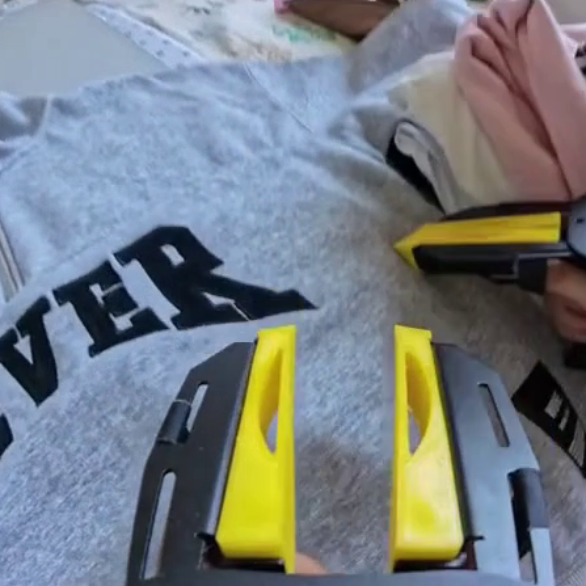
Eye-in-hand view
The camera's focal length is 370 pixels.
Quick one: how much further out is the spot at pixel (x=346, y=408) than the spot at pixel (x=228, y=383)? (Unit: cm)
The additional distance from the camera to the spot at pixel (x=346, y=408), beyond the spot at pixel (x=228, y=383), is 11 cm.
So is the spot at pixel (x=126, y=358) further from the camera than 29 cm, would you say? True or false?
False.
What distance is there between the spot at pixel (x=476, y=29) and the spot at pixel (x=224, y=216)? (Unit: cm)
The straight-line distance between the spot at pixel (x=476, y=29) and the spot at pixel (x=224, y=216) is 27 cm.
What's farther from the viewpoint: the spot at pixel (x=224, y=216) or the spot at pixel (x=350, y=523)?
Looking at the spot at pixel (x=224, y=216) and the spot at pixel (x=350, y=523), the one further back is the spot at pixel (x=224, y=216).
